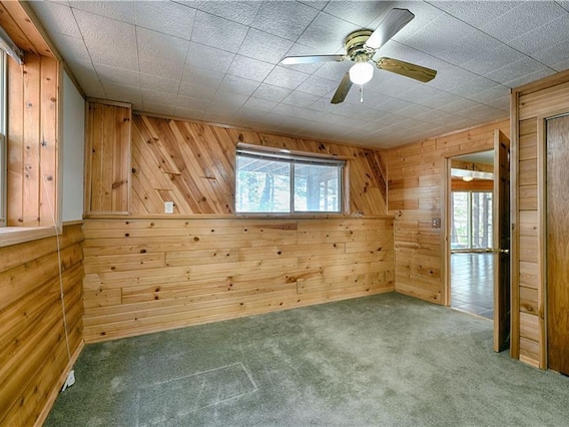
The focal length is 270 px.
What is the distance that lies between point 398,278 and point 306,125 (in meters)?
2.89

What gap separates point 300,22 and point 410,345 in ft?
9.31

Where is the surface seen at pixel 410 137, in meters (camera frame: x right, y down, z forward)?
(1.83, -1.09, 3.90)

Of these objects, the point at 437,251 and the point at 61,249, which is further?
the point at 437,251

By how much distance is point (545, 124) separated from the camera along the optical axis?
220 centimetres

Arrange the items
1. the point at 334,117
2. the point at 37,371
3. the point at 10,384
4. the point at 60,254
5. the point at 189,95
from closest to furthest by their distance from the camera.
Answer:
the point at 10,384
the point at 37,371
the point at 60,254
the point at 189,95
the point at 334,117

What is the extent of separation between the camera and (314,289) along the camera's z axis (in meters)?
3.95

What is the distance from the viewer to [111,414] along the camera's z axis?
5.88 ft

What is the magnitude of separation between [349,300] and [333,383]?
212 centimetres

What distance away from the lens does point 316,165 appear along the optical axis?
165 inches

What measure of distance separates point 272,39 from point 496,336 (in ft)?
10.1

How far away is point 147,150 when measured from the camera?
10.2ft

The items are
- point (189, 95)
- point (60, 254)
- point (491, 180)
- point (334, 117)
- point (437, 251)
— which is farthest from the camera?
point (491, 180)

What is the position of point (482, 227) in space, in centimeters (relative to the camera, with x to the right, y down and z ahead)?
(663, 45, 892)

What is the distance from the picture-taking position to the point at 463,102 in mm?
2680

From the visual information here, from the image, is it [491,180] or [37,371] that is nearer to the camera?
[37,371]

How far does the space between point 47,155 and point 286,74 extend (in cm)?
182

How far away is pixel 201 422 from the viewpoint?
170cm

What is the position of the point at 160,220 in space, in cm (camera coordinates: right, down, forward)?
(-135, 7, 308)

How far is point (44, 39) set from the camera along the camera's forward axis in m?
1.74

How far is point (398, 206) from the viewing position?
4445mm

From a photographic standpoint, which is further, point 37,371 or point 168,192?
point 168,192

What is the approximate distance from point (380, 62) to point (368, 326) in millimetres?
2650
